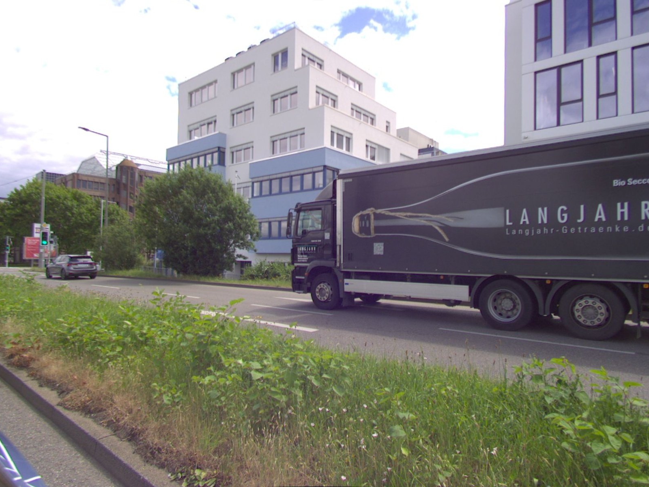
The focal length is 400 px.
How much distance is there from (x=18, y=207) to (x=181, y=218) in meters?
61.7

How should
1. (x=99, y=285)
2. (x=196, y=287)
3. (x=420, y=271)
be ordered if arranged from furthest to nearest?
(x=99, y=285), (x=196, y=287), (x=420, y=271)

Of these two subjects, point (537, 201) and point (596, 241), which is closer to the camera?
point (596, 241)

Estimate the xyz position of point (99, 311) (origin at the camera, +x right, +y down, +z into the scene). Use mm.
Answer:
(-3846, 1139, 6889)

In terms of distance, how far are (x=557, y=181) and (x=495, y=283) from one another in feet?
7.26

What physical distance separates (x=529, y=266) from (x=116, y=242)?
2806 cm

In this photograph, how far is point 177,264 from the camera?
72.8 feet

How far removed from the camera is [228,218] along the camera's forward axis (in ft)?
68.0

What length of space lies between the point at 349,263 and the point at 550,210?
4.50m

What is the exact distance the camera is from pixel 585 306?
285 inches

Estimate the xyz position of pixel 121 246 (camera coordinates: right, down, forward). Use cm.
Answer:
(-1361, 17, 2699)

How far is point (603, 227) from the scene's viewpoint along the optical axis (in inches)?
260

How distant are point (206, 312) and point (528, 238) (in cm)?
740

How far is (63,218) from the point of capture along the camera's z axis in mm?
70272

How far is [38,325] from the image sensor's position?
605cm

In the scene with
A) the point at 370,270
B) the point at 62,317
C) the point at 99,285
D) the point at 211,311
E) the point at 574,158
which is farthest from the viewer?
the point at 99,285

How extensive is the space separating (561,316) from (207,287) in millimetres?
14650

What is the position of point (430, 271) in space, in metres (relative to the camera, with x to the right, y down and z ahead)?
(2.23, 0.57, 8.51)

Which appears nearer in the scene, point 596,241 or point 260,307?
point 596,241

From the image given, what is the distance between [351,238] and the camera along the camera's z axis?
9.78 metres

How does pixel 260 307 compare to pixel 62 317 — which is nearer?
pixel 62 317

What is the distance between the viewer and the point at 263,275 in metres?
25.8

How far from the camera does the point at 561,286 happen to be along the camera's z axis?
23.0ft
